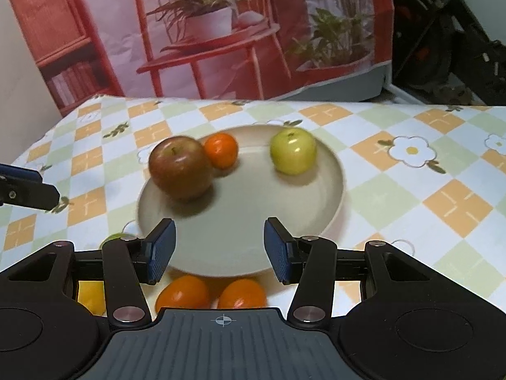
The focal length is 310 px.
Q: Tell me how wide the green apple near <291, 146> is. (in mm) Roughly is fine. Return JSON.
A: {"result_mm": 45}
Q: Roughly how far is the small orange near <221, 146> from the beige plate near <218, 227> in the actual scene in mm? Roughly is fine. Return JSON.
A: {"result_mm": 90}
